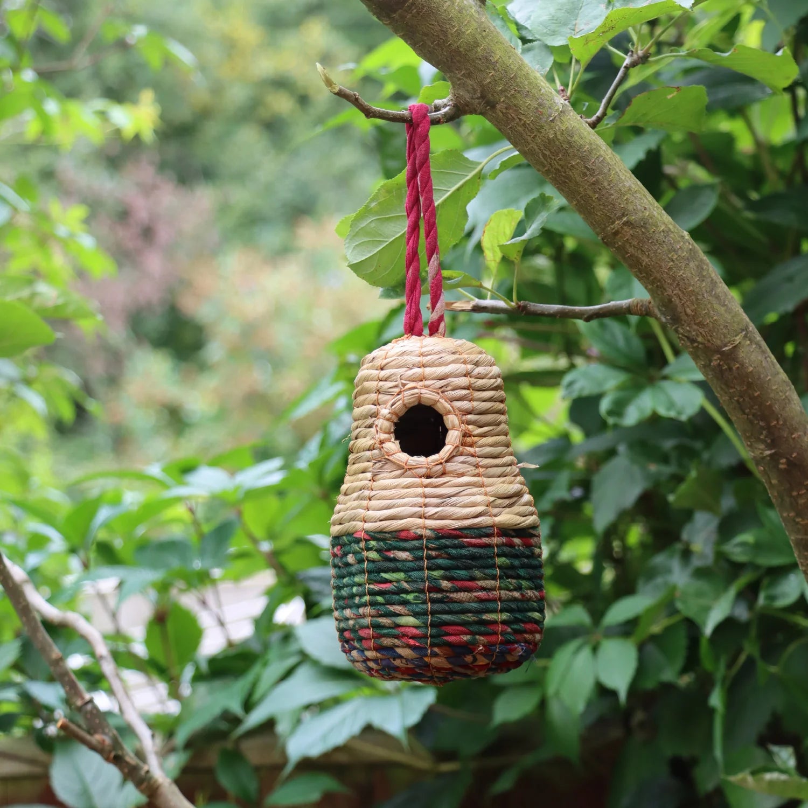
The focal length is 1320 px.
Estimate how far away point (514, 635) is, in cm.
75.4
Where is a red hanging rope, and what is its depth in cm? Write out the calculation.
Location: (413, 229)
Edges: (417, 103), (422, 334)
Span in pixels = √((422 - 417)² + (334 - 103)²) = 231 px
Physical span ≈ 13.6 cm
Distance = focal length × physical span / span in pixels = 1320 × 13.6 / 231 = 77.7 cm
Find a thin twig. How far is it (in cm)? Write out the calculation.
Location: (557, 310)
Edges: (446, 307), (656, 310)
Span in pixels = √((656 - 446)² + (310 - 307)²) = 210 px
Physical span ≈ 12.4 cm
Distance = focal length × physical span / span in pixels = 1320 × 12.4 / 210 = 77.9 cm
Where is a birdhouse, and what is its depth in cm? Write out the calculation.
Location: (433, 520)
Edges: (423, 338), (443, 682)
Span in pixels = √((443 - 423)² + (682 - 338)²) = 345 px
Physical span ≈ 19.9 cm
Distance = focal length × physical span / span in pixels = 1320 × 19.9 / 345 = 76.1 cm
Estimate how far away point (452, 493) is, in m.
0.752
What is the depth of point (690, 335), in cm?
74.0
